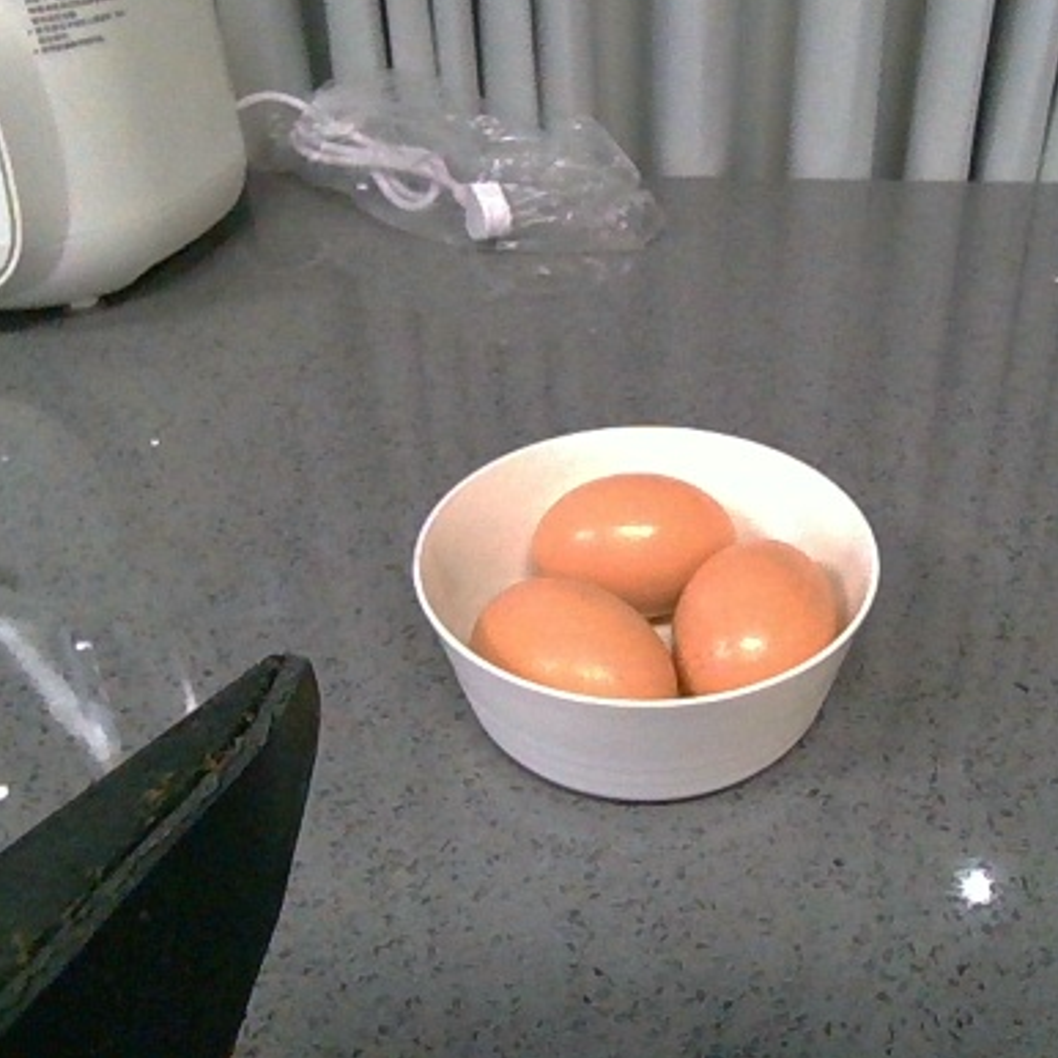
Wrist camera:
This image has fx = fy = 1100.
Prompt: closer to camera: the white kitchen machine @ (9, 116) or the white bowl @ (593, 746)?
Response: white bowl

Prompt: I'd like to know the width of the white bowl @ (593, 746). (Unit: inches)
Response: 4.3

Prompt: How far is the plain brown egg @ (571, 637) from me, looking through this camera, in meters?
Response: 0.258

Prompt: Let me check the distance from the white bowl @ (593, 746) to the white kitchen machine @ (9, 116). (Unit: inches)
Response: 14.8

